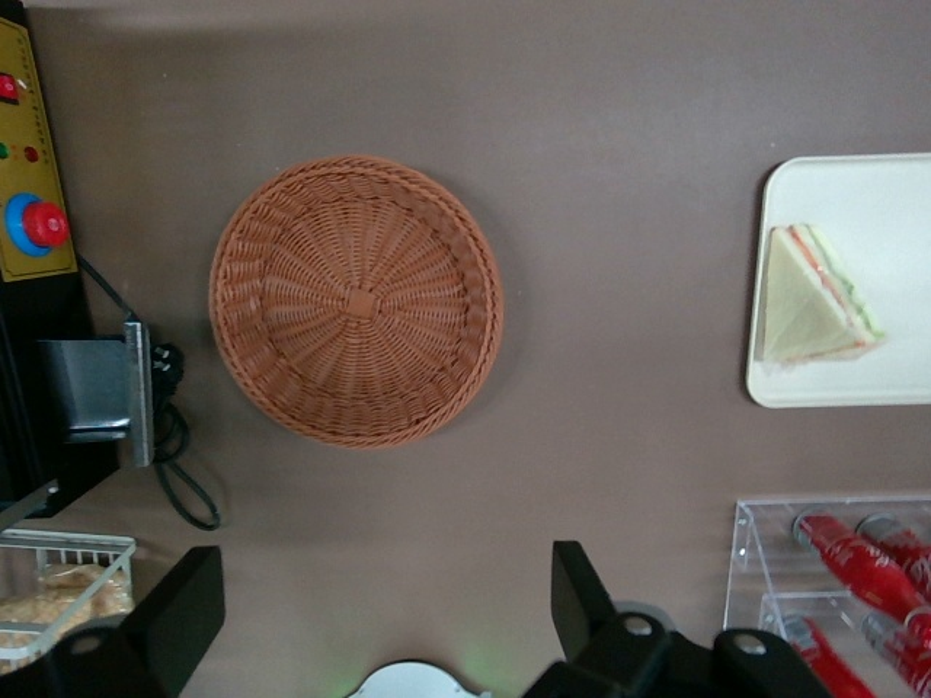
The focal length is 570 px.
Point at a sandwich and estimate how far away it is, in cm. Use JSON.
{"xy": [815, 298], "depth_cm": 59.6}
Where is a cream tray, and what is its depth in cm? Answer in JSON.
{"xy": [873, 204], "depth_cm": 57.3}
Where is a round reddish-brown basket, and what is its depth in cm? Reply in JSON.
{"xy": [357, 301], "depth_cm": 59.5}
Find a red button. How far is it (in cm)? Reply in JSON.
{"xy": [32, 224], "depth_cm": 51.6}
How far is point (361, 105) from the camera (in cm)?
56.1
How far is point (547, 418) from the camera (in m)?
0.641
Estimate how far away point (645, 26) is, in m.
0.539
